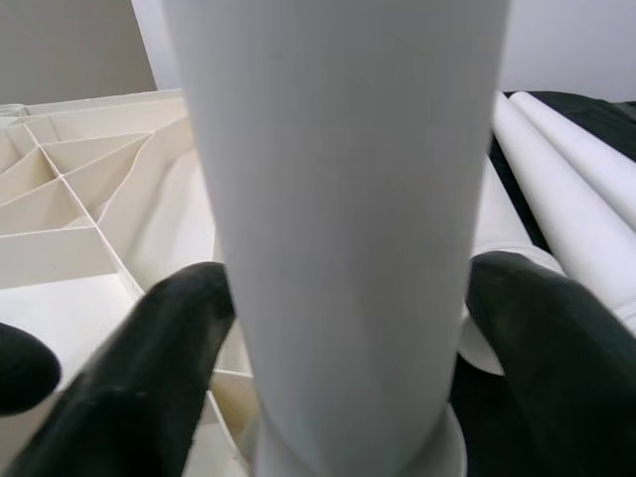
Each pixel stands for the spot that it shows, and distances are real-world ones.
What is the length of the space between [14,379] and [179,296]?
0.181 ft

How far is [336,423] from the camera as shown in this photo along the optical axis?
6.1 cm

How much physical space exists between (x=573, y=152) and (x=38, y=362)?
12.00 inches

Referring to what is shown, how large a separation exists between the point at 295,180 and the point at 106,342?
4.2 cm

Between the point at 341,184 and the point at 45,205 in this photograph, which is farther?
the point at 45,205

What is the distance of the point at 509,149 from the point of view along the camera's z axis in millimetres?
301

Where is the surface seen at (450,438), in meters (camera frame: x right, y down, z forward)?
(0.025, 0.039, 0.076)

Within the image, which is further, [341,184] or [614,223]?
[614,223]

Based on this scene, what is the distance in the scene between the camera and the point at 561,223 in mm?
203

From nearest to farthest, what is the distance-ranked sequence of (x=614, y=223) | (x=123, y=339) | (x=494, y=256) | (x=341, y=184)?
(x=341, y=184)
(x=123, y=339)
(x=494, y=256)
(x=614, y=223)

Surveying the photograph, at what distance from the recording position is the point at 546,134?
30.7 centimetres

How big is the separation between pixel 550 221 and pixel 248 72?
0.708ft

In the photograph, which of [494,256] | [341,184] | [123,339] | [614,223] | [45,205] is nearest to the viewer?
[341,184]

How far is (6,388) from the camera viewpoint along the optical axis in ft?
0.30

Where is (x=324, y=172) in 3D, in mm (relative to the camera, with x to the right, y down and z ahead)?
(1, -6, 41)

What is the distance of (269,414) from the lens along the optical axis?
0.07m

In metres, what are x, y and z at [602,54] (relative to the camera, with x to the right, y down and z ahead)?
(0.295, -0.187, 0.419)

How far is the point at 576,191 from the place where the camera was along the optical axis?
0.724 ft

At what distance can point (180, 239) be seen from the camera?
239 mm

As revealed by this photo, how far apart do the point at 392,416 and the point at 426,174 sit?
0.04m

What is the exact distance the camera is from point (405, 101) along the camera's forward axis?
0.04 meters

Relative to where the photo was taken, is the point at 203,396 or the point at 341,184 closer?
the point at 341,184

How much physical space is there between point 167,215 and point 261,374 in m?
0.23
